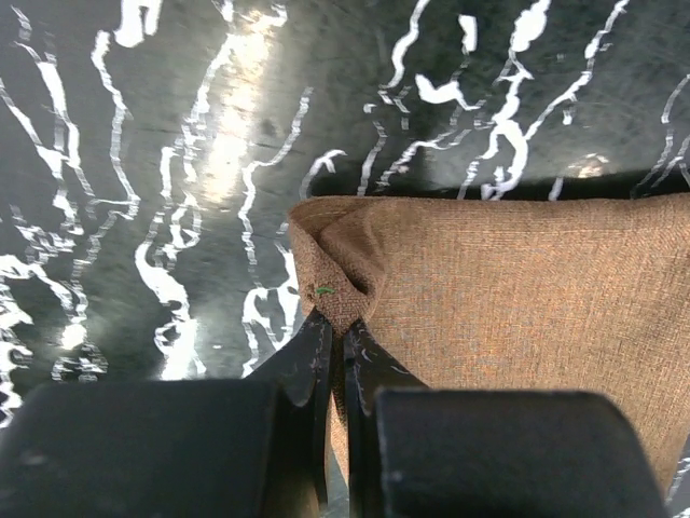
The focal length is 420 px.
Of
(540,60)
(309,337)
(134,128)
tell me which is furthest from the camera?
(134,128)

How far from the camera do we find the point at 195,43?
149 millimetres

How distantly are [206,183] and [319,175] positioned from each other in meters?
0.048

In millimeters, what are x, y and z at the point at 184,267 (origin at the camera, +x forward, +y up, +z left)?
(198, -2, 76)

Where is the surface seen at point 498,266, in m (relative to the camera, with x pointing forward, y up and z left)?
(0.182, -0.001, -0.066)

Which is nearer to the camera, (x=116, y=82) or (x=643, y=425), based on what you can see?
(x=116, y=82)

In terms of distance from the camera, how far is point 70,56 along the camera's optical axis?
6.07 inches

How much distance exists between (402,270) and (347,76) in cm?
8.0

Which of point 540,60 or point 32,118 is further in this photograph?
point 32,118

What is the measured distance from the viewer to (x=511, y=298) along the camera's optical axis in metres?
0.192

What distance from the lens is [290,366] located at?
0.295 ft

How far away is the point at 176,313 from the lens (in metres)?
0.213

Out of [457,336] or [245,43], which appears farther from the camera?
[457,336]

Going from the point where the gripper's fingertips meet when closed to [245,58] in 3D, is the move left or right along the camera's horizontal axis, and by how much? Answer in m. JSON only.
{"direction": "left", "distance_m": 0.035}

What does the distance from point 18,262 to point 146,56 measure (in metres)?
0.126

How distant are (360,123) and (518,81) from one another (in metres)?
0.058

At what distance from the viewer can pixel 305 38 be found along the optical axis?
146mm

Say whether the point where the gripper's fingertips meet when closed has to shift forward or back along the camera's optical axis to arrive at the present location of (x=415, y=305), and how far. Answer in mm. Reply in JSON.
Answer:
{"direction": "forward", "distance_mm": 43}

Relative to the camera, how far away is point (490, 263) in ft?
0.596

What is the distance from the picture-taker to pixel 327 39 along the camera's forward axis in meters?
0.145

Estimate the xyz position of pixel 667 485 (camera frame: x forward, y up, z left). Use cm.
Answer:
(24.0, -12.8, -18.5)

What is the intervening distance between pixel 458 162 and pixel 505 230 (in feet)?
0.114

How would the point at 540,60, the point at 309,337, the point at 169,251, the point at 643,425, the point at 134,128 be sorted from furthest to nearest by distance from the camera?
the point at 643,425 > the point at 169,251 > the point at 134,128 > the point at 540,60 > the point at 309,337

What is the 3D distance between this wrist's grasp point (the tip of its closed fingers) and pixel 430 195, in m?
0.063

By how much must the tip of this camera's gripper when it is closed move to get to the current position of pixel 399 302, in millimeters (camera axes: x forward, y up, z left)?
(40, 1, -26)

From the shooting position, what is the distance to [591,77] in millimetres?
145

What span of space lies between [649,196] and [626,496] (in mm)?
174
